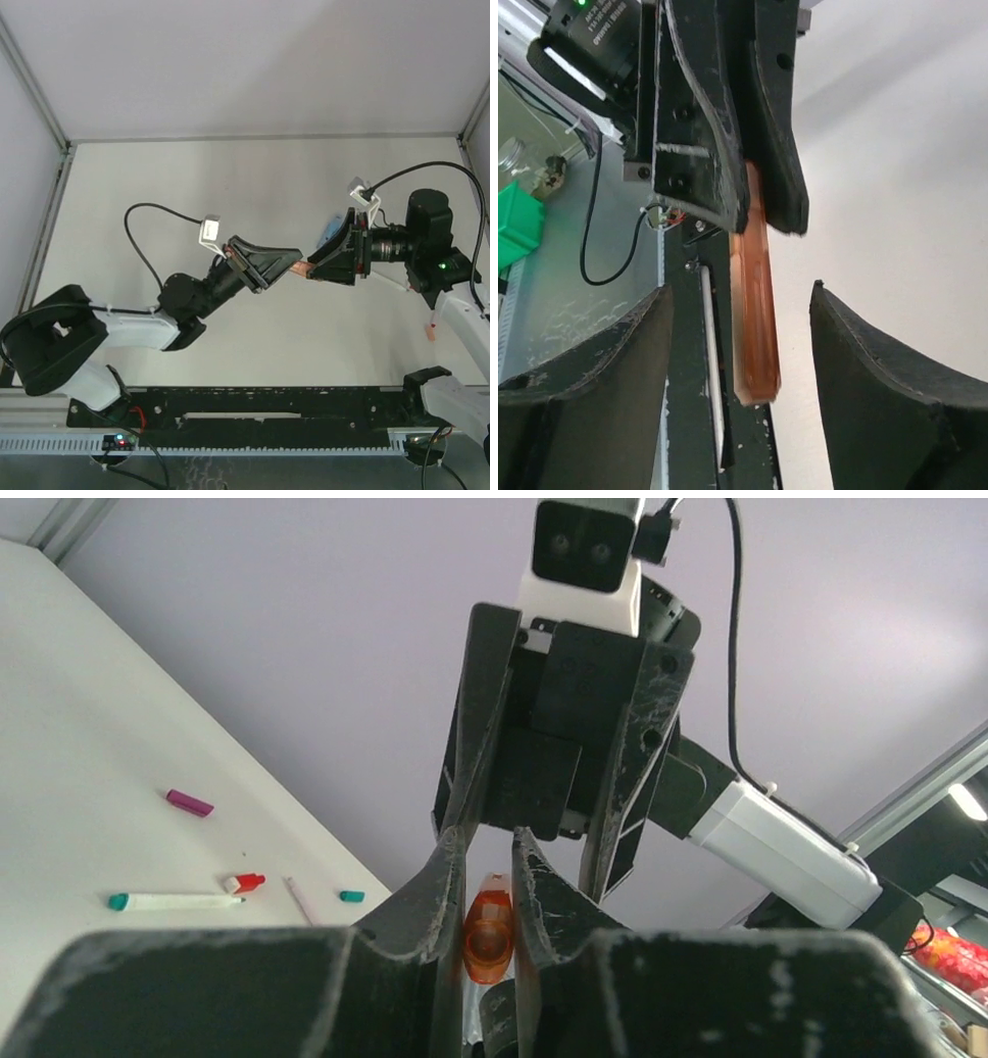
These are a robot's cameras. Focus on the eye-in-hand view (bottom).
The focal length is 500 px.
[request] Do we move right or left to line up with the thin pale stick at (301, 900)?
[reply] left
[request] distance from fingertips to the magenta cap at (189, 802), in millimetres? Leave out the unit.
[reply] 441
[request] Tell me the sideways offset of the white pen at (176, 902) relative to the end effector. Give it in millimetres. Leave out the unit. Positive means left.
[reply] +247
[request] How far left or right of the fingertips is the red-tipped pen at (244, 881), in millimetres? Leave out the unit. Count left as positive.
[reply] +229
